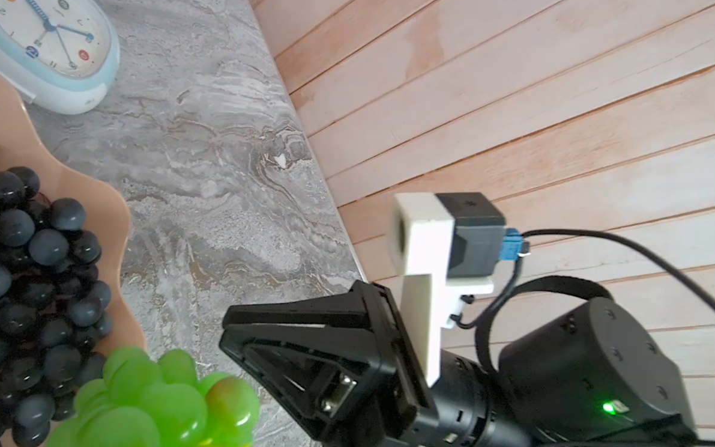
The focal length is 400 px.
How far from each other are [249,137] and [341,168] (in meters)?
0.213

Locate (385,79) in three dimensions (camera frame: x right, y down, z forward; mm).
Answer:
(34, -184, 586)

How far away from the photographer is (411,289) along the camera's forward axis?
0.217 meters

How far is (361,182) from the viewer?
659 mm

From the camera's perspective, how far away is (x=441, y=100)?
57.1cm

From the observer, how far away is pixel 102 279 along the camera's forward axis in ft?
0.826

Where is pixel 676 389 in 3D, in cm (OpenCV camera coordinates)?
(15.8, 7.9, 22.4)

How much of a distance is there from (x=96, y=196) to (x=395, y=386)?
21.7 cm

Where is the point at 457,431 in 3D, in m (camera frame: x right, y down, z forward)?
(0.055, 0.112, 0.236)

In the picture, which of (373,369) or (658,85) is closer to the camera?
(373,369)

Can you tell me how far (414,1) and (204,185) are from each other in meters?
0.344

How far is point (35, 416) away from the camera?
0.600 feet

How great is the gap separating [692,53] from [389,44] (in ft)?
1.027

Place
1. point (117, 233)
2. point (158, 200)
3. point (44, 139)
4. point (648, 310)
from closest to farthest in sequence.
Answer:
point (117, 233) → point (44, 139) → point (158, 200) → point (648, 310)

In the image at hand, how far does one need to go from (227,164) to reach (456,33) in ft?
1.050

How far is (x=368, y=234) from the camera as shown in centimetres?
68.6

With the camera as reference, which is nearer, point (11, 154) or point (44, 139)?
point (11, 154)

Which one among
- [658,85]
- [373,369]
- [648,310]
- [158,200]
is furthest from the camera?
[648,310]

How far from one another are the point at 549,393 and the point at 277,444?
0.948 ft

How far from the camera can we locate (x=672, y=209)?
0.525 meters

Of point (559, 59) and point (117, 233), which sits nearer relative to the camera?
point (117, 233)

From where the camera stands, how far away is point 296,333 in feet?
0.689

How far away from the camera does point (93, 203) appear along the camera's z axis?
24.6cm
